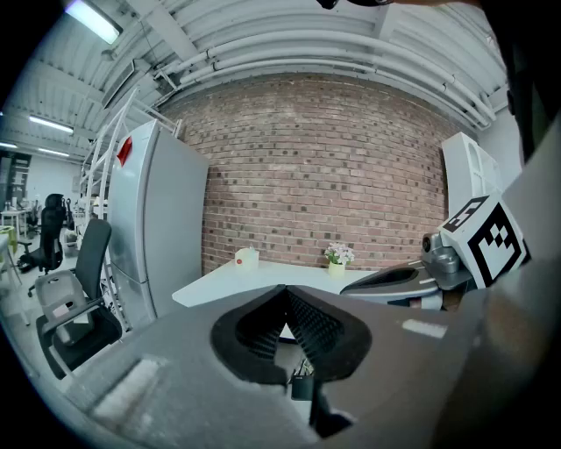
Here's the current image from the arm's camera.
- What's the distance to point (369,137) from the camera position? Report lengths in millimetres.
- Point (369,137) sits about 808 millimetres away.
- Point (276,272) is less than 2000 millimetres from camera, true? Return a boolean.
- true
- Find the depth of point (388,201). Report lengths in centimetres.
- Approximately 81.3 centimetres.
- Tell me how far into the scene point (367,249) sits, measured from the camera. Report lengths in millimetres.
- Estimated at 847 millimetres.
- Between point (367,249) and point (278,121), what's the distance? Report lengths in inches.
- That's roughly 46.6 inches.
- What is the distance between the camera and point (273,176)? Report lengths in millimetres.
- Close to 916 millimetres.
